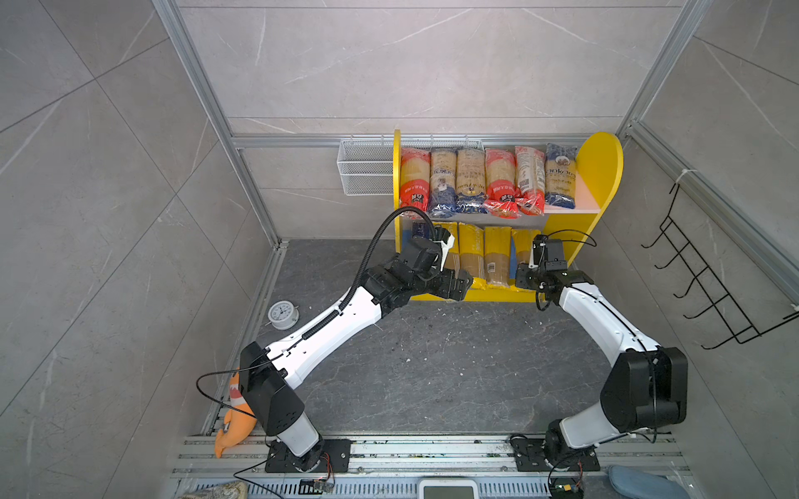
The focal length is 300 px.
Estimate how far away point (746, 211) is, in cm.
61.7
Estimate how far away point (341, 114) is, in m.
0.887
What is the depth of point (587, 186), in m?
0.785
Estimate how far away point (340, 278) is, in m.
1.111
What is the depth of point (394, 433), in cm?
80.5
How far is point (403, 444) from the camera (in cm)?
78.2
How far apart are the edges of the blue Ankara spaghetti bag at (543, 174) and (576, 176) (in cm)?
8.1
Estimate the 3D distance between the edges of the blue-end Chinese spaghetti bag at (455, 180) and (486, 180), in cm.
7.6
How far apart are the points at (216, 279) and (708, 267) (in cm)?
125.1
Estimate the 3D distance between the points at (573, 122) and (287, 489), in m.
1.256
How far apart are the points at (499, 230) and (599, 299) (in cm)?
50.4
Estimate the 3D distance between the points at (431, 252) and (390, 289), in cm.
10.5
